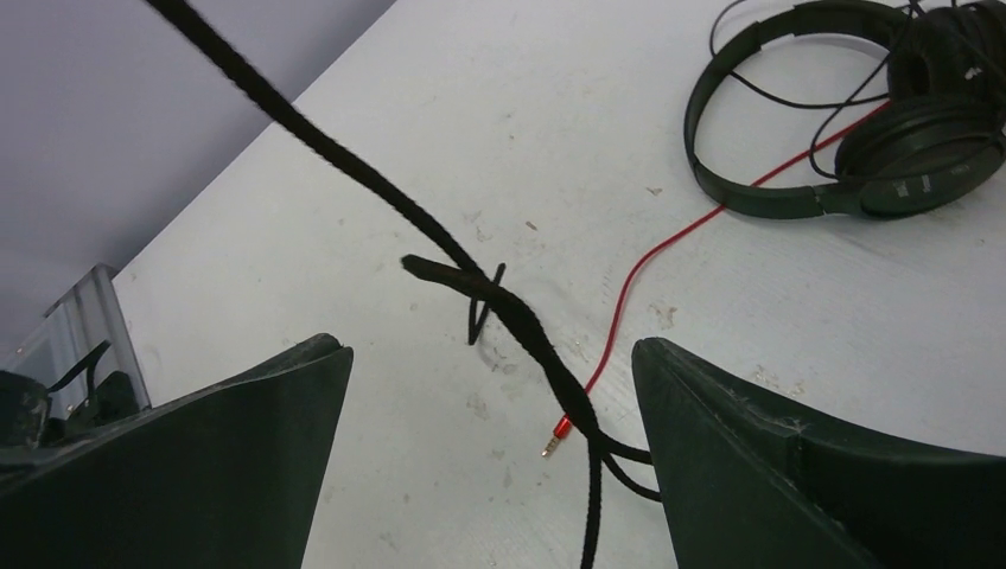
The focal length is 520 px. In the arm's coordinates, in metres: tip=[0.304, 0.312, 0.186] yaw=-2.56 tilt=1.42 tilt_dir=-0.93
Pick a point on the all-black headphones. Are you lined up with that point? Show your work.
All-black headphones: pixel (923, 151)
Spot straight below the gripper: (615, 463)
Offset right in the picture ≈ 0.177 m
Offset up in the picture ≈ 0.118 m
Picture right, in the arm's axes = (cos(yaw), sin(yaw)) = (cos(-2.56), sin(-2.56)) = (-0.836, -0.549)
Picture up, in the arm's axes = (-sin(yaw), cos(yaw)) = (0.549, -0.836)
Move = offset right × picture right + offset up × picture up = 0.177 × (-0.836, -0.549) + 0.118 × (0.549, -0.836) = (-0.083, -0.196) m
New position = tip + move = (0.304, 0.312) + (-0.083, -0.196) = (0.221, 0.116) m
Distance to move = √((-0.083)² + (-0.196)²) = 0.213 m
Lined up (within 0.02 m)? 0.213 ≥ 0.02, so no
